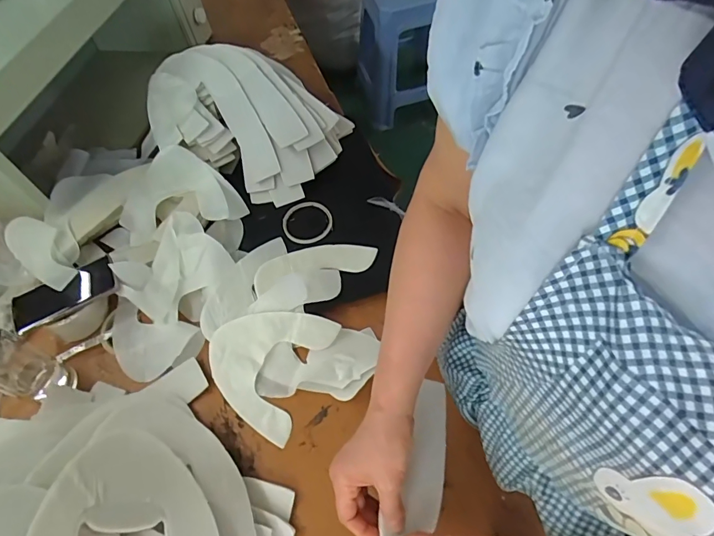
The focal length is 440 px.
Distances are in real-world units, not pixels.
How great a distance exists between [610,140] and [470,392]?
1.021 ft

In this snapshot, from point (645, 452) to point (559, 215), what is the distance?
0.116m

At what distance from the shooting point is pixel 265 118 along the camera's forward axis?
745mm

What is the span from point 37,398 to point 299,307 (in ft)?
1.283

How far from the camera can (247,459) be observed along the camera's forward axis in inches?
22.09

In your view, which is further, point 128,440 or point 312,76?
point 312,76

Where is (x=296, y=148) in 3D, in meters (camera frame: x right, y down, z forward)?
(-0.105, -0.202, 0.730)

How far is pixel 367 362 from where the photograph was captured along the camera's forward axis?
602mm

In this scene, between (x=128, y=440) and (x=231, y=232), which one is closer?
(x=128, y=440)

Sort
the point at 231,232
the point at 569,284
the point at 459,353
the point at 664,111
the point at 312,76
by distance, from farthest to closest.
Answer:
the point at 312,76
the point at 231,232
the point at 459,353
the point at 569,284
the point at 664,111

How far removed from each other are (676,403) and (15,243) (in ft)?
2.701

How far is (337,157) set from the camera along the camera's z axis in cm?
77.1

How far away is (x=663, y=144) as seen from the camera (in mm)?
187

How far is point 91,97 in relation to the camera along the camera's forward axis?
3.325ft

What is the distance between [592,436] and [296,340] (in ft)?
1.439

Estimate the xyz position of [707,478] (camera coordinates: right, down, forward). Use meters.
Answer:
(0.143, 0.087, 0.193)

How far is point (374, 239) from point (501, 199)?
1.521ft

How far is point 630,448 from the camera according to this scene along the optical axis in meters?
0.219

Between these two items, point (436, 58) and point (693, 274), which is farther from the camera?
point (436, 58)

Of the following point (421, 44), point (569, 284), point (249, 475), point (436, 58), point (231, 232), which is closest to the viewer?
point (569, 284)

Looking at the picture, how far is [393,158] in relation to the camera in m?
1.756

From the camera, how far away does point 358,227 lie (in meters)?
0.722

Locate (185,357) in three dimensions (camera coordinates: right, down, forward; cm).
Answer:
(-25.7, 13.3, 63.2)
